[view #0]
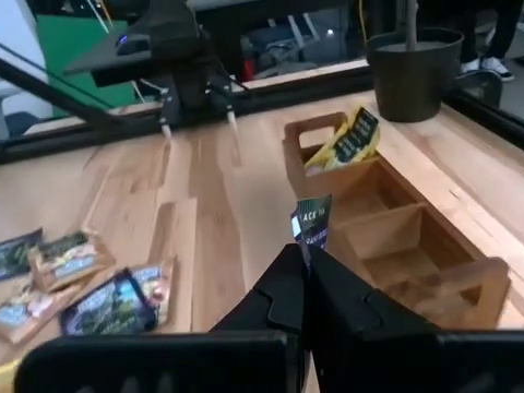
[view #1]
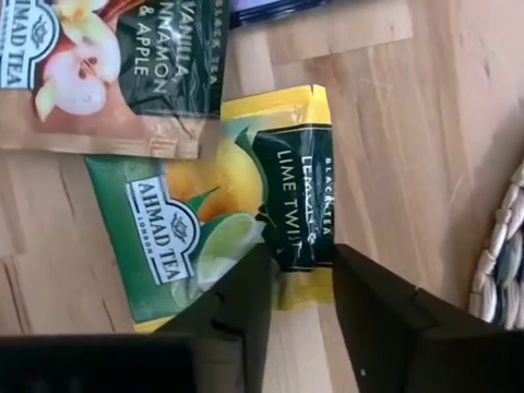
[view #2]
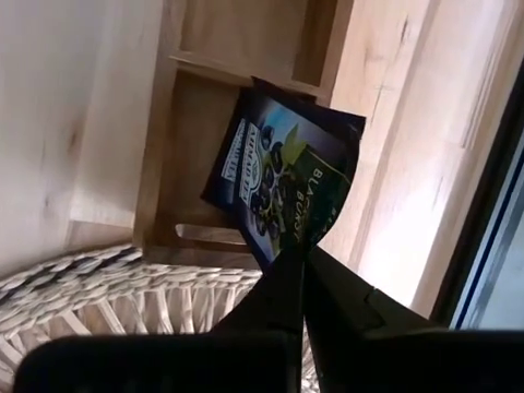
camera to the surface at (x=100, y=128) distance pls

about 0.184 m

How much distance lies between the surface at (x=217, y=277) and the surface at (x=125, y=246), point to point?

about 0.057 m

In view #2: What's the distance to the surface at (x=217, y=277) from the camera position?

about 0.218 m

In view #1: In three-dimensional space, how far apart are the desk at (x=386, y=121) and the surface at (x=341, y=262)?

about 0.037 m

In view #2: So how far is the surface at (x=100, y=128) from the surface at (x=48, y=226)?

about 0.059 m

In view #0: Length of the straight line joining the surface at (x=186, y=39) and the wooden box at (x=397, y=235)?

about 0.415 m

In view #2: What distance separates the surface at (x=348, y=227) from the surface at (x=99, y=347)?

about 0.223 m

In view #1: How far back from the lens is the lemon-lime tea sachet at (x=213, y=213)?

about 0.086 m

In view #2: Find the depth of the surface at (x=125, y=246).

about 0.198 m

